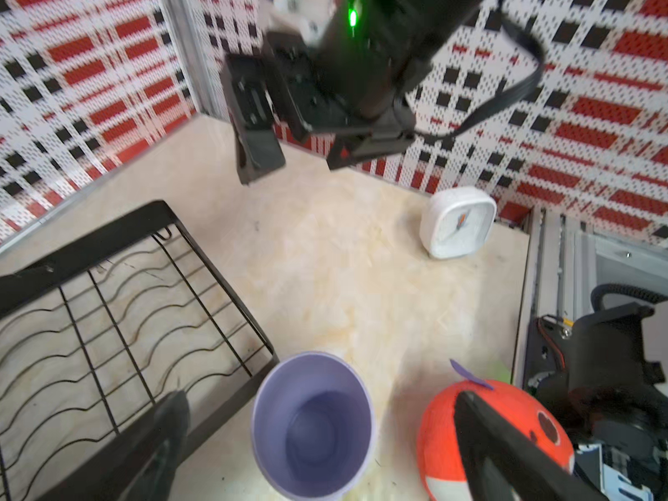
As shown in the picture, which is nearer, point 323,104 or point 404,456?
point 323,104

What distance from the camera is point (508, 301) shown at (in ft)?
1.30

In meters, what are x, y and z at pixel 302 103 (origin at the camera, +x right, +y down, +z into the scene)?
(-0.017, -0.072, 0.146)

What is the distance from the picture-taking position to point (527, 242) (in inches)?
17.83

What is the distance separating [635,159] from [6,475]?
2.627 feet

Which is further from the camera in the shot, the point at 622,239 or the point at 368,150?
the point at 622,239

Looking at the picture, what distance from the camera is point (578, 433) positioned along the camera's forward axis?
25.3 cm

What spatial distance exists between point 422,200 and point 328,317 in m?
0.26

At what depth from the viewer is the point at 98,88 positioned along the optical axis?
0.48 meters

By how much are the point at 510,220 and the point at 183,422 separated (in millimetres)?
594

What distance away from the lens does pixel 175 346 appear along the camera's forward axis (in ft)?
1.08

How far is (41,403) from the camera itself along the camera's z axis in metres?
0.28

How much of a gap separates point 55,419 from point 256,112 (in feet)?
1.21

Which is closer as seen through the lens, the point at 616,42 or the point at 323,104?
the point at 323,104

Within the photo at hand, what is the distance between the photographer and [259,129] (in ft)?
0.50

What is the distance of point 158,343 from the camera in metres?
0.33

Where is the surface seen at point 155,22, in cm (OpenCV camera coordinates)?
(-34.7, -41.4, 52.2)

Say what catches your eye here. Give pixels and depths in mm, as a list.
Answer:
- upright lilac tumbler (312, 429): 297 mm
